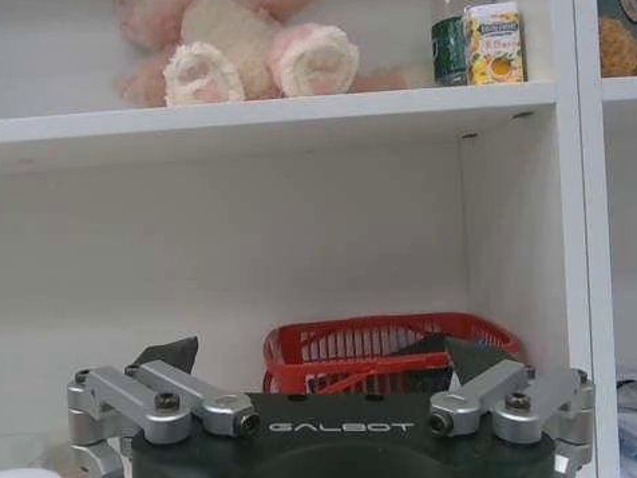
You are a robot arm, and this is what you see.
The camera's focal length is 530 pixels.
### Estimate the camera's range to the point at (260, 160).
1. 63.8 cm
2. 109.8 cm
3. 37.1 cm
1. 63.8 cm

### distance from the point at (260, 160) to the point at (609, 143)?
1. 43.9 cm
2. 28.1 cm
1. 43.9 cm

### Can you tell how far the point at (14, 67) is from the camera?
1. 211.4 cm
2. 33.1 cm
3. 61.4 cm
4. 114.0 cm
3. 61.4 cm

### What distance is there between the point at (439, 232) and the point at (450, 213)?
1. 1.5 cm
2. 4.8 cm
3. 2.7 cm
3. 2.7 cm

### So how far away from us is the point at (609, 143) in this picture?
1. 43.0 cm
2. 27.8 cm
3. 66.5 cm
3. 66.5 cm

